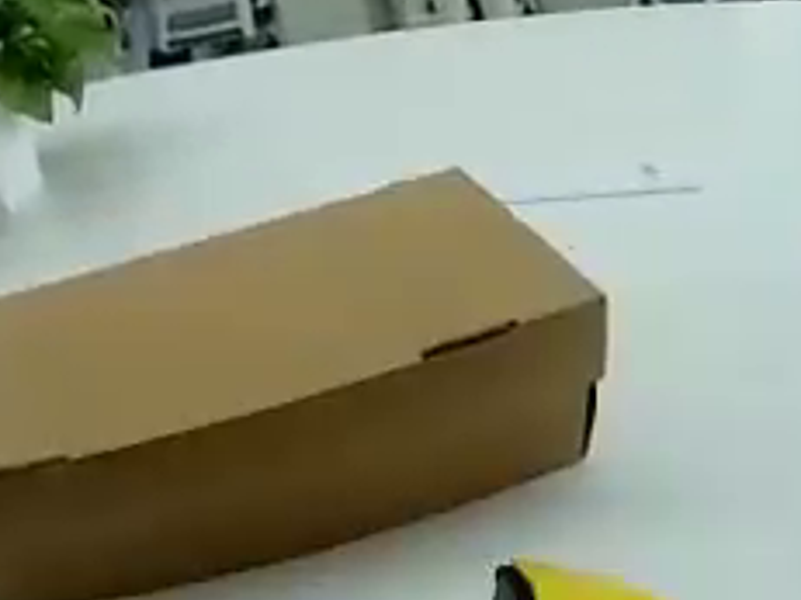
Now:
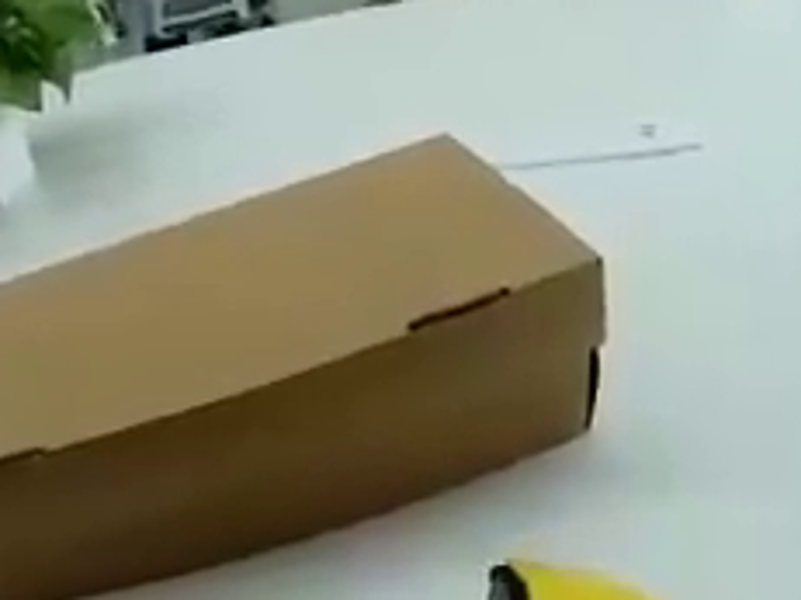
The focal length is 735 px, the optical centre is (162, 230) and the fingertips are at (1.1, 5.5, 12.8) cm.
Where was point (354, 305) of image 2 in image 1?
[369, 331]
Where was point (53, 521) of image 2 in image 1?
[65, 527]
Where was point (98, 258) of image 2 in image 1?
[117, 272]
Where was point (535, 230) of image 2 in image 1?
[543, 266]
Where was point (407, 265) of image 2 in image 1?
[420, 294]
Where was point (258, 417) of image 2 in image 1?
[276, 433]
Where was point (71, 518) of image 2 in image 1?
[86, 525]
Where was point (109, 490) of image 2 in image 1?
[125, 500]
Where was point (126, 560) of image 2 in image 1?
[137, 567]
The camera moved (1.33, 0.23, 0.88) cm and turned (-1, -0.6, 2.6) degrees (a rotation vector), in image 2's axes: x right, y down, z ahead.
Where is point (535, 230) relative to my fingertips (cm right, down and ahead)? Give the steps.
Same point in image 1: (543, 266)
Lens distortion: too large to triangulate
Estimated depth ≈ 26.5 cm
Right of the camera ≈ 14.8 cm
Down from the camera ≈ 0.0 cm
Offset = (right, down, depth) − fingertips = (14.8, 0.0, 26.5) − (1.1, 5.5, 12.8) = (13.7, -5.5, 13.7) cm
Between the fingers? no
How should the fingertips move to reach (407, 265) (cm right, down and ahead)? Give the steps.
Same point in image 1: (420, 294)
Lens distortion: too large to triangulate
Estimated depth ≈ 28.0 cm
Right of the camera ≈ 9.7 cm
Down from the camera ≈ 1.4 cm
Offset = (right, down, depth) − fingertips = (9.7, 1.4, 28.0) − (1.1, 5.5, 12.8) = (8.6, -4.1, 15.2) cm
Between the fingers? no
